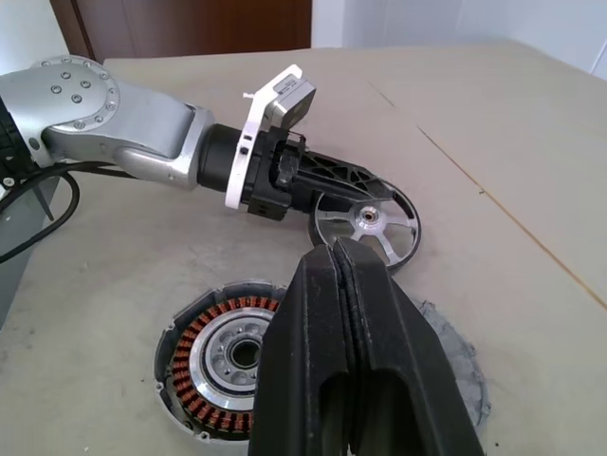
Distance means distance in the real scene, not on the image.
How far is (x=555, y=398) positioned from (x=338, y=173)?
17.6 cm

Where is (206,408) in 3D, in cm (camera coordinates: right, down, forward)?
(-4.3, 8.5, 17.5)

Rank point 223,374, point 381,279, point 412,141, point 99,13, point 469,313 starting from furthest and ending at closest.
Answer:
point 99,13 → point 412,141 → point 469,313 → point 223,374 → point 381,279

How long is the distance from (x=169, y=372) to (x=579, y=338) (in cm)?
23.8

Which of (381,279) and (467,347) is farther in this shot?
(467,347)

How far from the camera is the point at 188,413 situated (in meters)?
0.178

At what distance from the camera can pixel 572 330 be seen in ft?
0.748

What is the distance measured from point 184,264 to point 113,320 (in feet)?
0.188

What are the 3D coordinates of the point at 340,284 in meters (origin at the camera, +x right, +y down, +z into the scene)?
(0.008, 0.011, 0.074)

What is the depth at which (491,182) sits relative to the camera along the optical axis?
1.139 ft

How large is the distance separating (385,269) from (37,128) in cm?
22.2

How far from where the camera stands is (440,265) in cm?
26.4

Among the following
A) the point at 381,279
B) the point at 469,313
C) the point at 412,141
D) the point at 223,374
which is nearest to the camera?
the point at 381,279

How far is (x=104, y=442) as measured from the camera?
0.178 meters

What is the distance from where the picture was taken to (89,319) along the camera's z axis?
0.230 metres

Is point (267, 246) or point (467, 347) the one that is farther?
point (267, 246)

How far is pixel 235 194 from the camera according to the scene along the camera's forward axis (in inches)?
9.50

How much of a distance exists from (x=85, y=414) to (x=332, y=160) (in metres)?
0.201

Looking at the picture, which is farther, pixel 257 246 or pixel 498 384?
pixel 257 246

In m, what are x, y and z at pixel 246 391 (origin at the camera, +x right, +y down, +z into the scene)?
(-0.025, 0.081, 0.182)

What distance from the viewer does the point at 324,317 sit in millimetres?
64

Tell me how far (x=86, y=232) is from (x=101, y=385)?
0.428 ft

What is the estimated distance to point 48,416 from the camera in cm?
18.8
